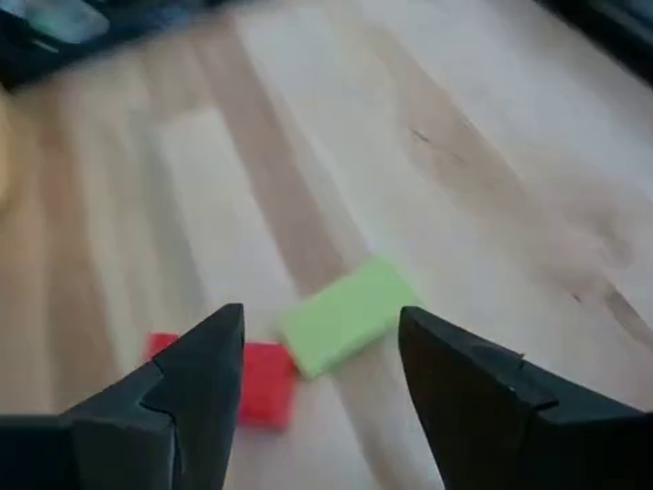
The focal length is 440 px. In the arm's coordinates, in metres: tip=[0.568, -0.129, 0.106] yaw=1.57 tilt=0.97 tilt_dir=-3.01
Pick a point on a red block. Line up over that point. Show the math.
Red block: at (268, 365)
Going straight down, the gripper lands at: (347, 418)
Error right in the image ≈ -0.029 m
Error up in the image ≈ 0.016 m
Image right, in the arm's axes = (cos(yaw), sin(yaw)) = (cos(1.57), sin(1.57)) = (0.001, 1.000)
Image up, in the arm's axes = (-sin(yaw), cos(yaw)) = (-1.000, 0.001)
Move = error right × image right + error up × image up = -0.029 × (0.001, 1.000) + 0.016 × (-1.000, 0.001) = (-0.016, -0.029) m
Goal = tip + move = (0.568, -0.129) + (-0.016, -0.029) = (0.552, -0.158) m
Distance to move = √((-0.016)² + (-0.029)²) = 0.033 m
Already lined up (within 0.02 m)? 0.033 ≥ 0.02, so no
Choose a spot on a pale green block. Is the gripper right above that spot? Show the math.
Pale green block: at (350, 313)
Going straight down, the gripper lands at: (347, 418)
Error right in the image ≈ 0.005 m
Error up in the image ≈ 0.042 m
Image right, in the arm's axes = (cos(yaw), sin(yaw)) = (cos(1.57), sin(1.57)) = (0.001, 1.000)
Image up, in the arm's axes = (-sin(yaw), cos(yaw)) = (-1.000, 0.001)
Move = error right × image right + error up × image up = 0.005 × (0.001, 1.000) + 0.042 × (-1.000, 0.001) = (-0.042, 0.005) m
Goal = tip + move = (0.568, -0.129) + (-0.042, 0.005) = (0.526, -0.124) m
Distance to move = √((-0.042)² + 0.005²) = 0.042 m
Lined up (within 0.02 m)? 0.042 ≥ 0.02, so no
